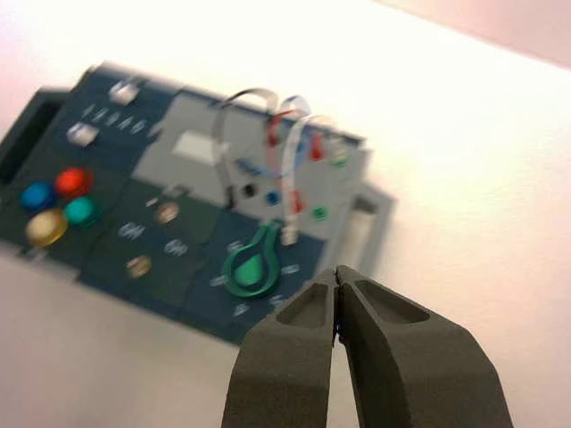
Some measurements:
- Give me the range from the camera to point (x=255, y=109). (Unit: centimetres)
- 39.3 centimeters
- Where along the depth axis is point (x=52, y=133), counting from the camera, in centimetres?
- 40.4 centimeters
- How much distance separates the camera from point (x=146, y=201), in centimetres?
- 36.9 centimeters
- Let me know the depth of point (x=145, y=401). (Unit: centimetres)
- 39.0 centimeters
- How far is point (x=35, y=329) from me, looking through this camera, in centimetres?
- 42.8 centimeters
- Tell me the distance between point (x=255, y=109) and point (x=117, y=79). (Unit: centimetres)
- 15.7 centimeters
- Is point (x=117, y=79) nearer to the point the photo was taken from than point (x=331, y=34)?
- Yes
